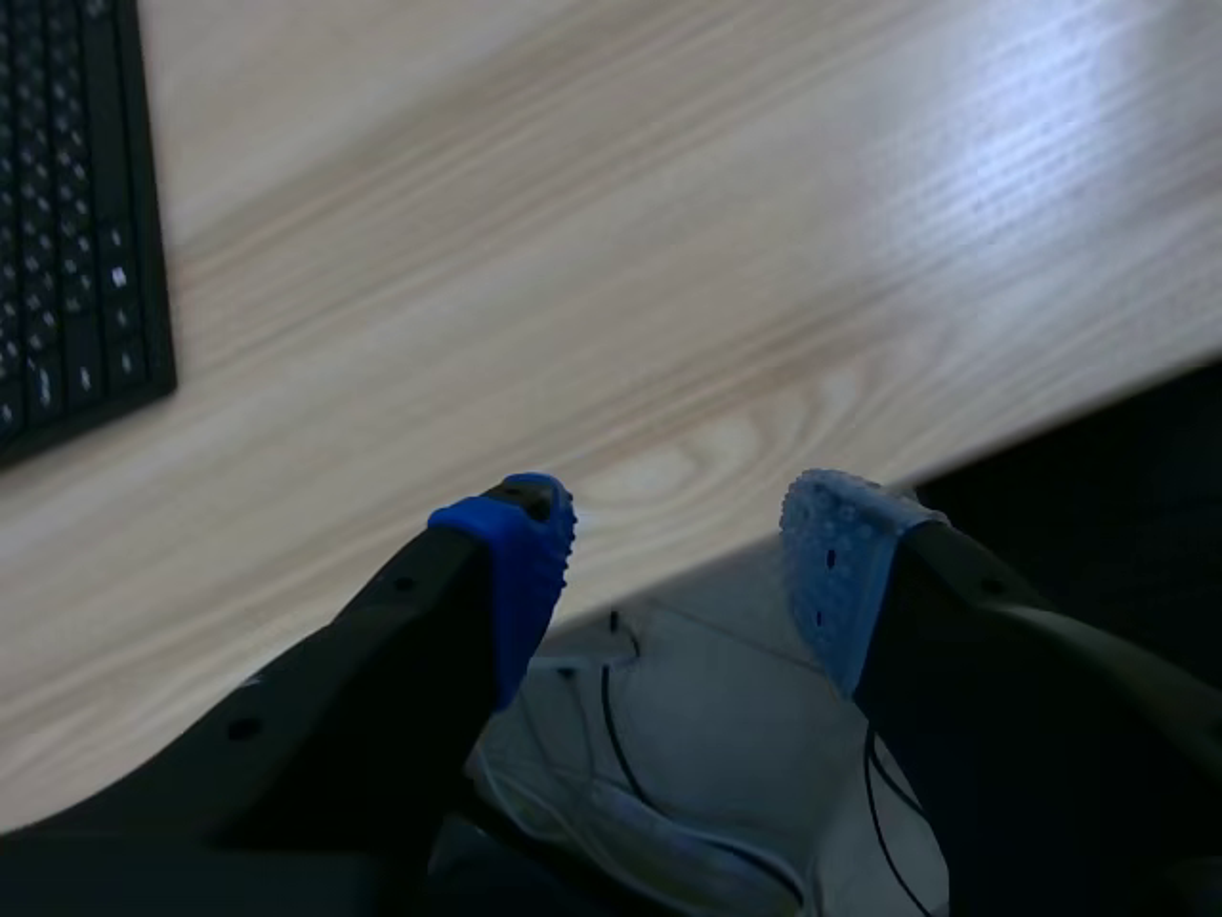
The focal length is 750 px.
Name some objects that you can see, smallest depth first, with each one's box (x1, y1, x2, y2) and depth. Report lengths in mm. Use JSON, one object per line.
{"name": "black keyboard", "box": [0, 0, 176, 466], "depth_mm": 297}
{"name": "white cable", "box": [475, 747, 706, 917], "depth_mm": 940}

